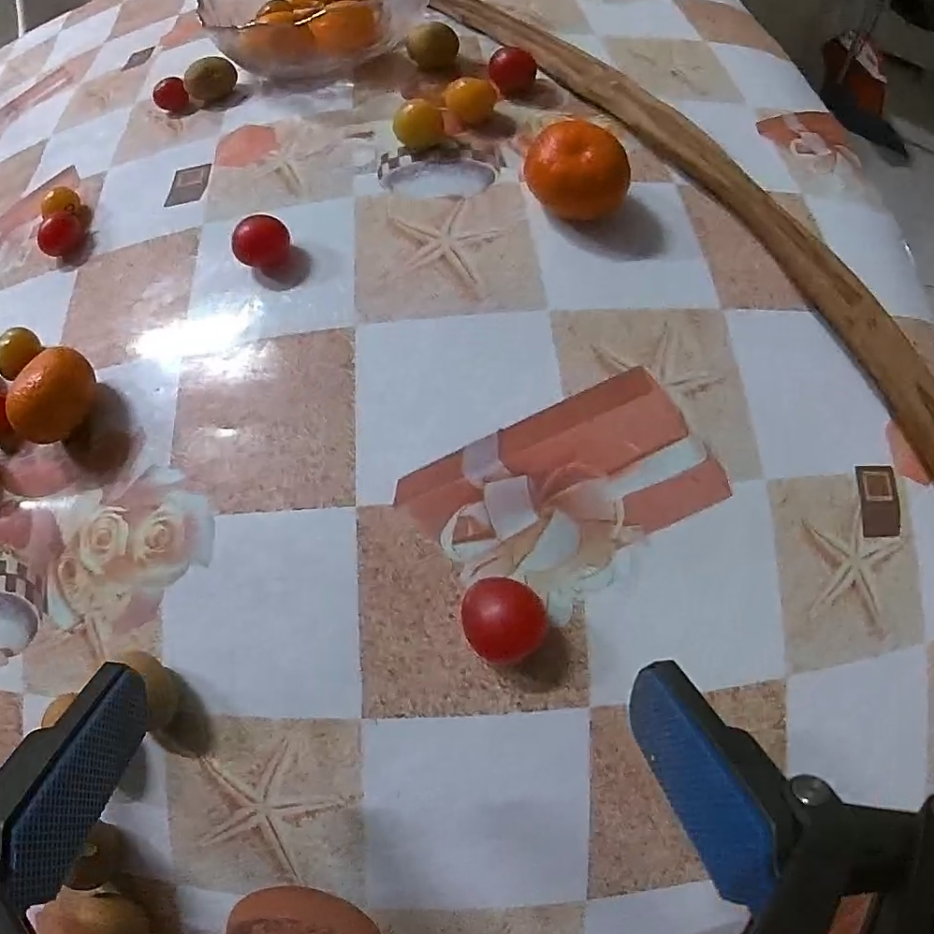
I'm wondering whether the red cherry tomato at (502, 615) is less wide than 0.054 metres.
yep
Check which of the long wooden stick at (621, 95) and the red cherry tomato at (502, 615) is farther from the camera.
the long wooden stick
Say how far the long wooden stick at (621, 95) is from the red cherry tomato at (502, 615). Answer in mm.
about 225 millimetres
